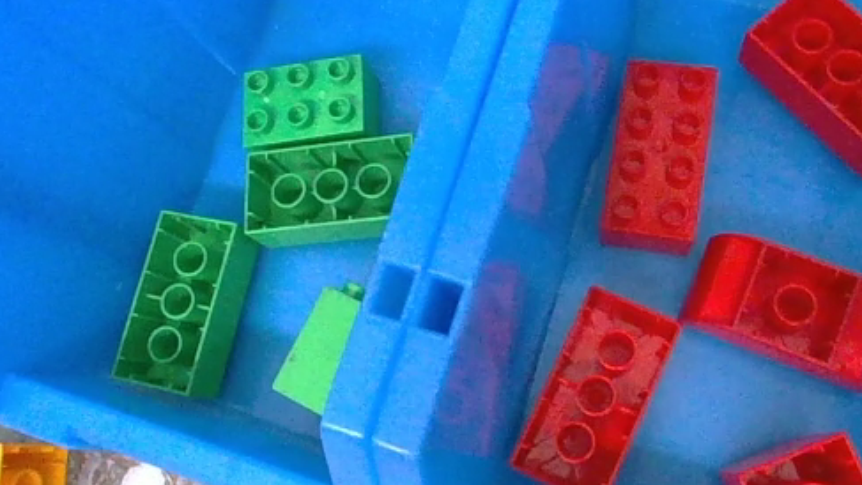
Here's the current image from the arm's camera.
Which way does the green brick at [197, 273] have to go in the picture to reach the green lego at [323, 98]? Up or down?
up
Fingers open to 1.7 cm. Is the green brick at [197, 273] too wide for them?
yes
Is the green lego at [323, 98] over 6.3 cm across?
no
